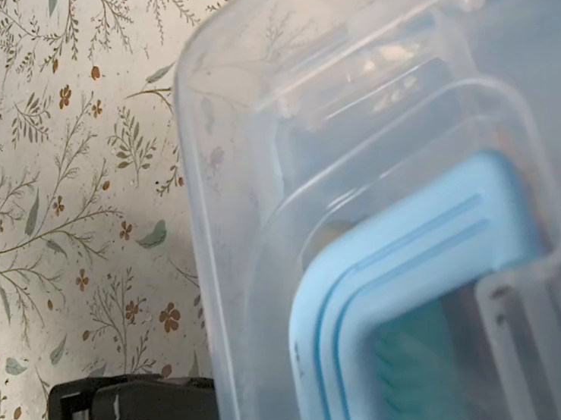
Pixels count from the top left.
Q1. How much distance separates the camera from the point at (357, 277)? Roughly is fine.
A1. Estimated at 11 cm.

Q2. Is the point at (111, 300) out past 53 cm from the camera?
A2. no

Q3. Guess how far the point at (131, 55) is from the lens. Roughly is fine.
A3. Roughly 36 cm.

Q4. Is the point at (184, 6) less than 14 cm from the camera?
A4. no

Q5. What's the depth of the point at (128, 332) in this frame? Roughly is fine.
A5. 33 cm or so.

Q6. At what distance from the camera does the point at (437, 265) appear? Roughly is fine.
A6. It's roughly 10 cm from the lens.

